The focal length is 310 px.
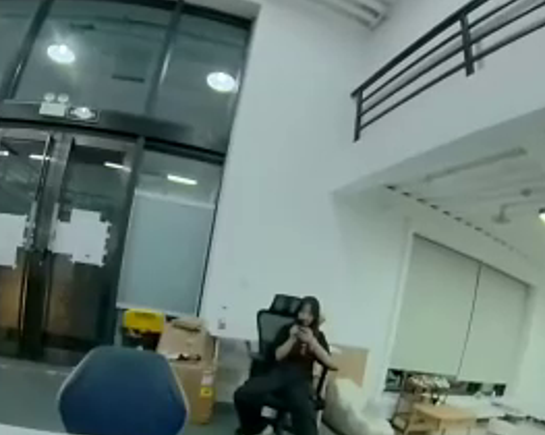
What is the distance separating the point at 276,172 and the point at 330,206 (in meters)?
0.691

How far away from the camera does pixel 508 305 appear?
466.2 cm

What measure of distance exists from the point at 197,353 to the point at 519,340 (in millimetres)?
5729

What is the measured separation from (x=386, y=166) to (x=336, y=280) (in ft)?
4.290

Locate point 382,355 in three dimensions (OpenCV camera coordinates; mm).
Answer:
(1379, 1585, 3464)

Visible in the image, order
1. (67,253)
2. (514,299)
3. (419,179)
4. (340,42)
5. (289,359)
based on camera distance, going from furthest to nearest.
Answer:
(514,299) → (340,42) → (419,179) → (67,253) → (289,359)

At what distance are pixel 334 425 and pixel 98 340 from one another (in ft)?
8.165

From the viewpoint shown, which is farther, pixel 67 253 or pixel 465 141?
pixel 67 253

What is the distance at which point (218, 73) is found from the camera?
369.7 centimetres

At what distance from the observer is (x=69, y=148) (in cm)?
291.4

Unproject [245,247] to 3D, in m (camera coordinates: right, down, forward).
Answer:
(-0.266, 0.293, 3.151)

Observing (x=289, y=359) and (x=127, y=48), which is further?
(x=127, y=48)

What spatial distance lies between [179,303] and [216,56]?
288.5 cm

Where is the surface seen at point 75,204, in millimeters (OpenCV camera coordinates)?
(-1918, -236, 2836)

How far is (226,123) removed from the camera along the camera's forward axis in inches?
141.21

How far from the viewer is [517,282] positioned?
15.792 ft

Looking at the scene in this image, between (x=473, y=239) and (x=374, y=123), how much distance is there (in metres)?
2.406

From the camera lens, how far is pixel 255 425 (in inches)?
71.18

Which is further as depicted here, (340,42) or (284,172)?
(340,42)

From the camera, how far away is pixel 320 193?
3537 mm

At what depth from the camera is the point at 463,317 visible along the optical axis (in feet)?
13.737

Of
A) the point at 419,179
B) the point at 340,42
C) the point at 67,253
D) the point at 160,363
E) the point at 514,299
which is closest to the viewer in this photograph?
the point at 160,363

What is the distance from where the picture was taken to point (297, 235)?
335.9 cm
